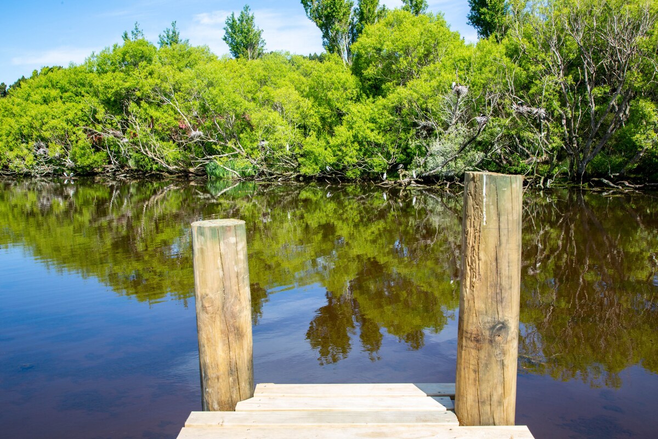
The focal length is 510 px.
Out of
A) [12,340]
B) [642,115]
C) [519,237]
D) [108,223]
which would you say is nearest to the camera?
[519,237]

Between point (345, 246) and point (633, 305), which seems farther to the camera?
point (345, 246)

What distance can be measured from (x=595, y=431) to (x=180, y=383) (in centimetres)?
422

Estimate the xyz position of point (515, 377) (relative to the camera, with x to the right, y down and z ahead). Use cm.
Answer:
(133, 113, 364)

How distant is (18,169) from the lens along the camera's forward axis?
41219 millimetres

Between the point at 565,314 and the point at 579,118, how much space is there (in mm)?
17898

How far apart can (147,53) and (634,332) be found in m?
37.0

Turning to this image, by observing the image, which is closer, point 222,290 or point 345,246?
point 222,290

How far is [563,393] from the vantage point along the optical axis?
523cm

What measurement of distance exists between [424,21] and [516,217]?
27.4m

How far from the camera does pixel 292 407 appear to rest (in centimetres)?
382

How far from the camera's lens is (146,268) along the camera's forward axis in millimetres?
10961

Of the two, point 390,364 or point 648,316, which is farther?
point 648,316

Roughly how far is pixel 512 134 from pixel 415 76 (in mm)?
6469

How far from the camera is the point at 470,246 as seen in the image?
3480 mm

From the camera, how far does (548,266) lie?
10125 millimetres

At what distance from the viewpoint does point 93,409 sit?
17.0 feet

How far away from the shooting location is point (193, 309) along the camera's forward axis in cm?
826

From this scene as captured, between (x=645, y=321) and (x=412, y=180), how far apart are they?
20.2 m

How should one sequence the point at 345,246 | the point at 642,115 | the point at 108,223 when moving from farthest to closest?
the point at 642,115, the point at 108,223, the point at 345,246

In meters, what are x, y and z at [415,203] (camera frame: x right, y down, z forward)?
(3.44, -0.62, 20.14)

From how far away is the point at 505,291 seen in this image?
3473 millimetres

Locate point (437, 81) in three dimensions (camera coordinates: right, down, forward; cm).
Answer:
(536, -679, 2506)
